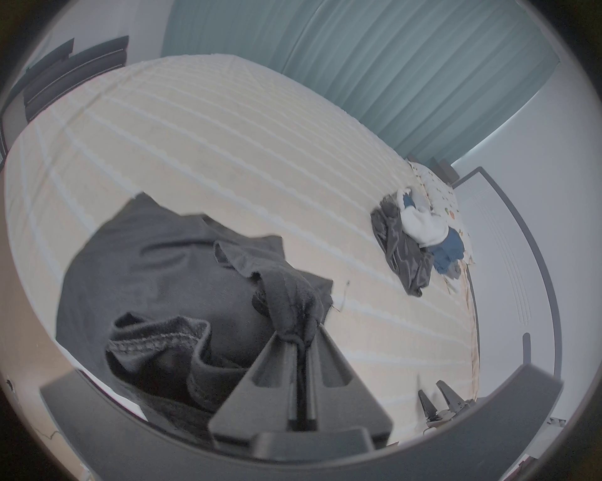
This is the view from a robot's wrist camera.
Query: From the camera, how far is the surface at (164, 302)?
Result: The surface at (164, 302) sits about 120mm away.
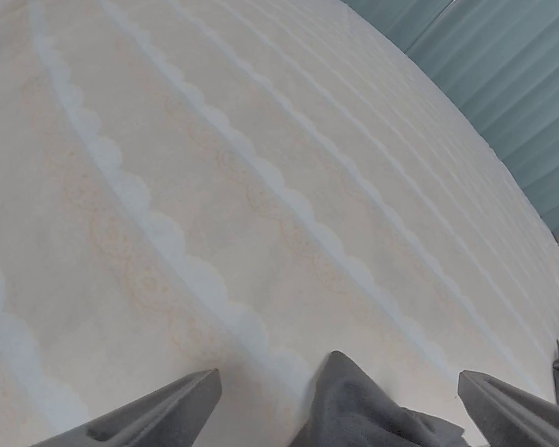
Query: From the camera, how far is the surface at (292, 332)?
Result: The surface at (292, 332) sits about 118mm away.
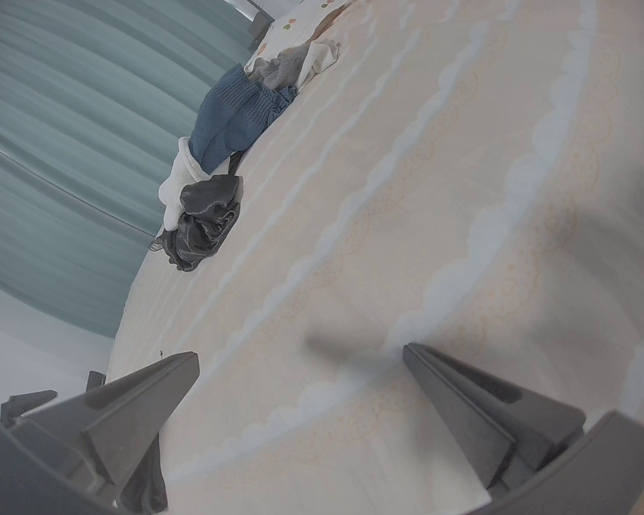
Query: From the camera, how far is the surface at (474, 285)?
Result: The surface at (474, 285) sits about 79mm away.
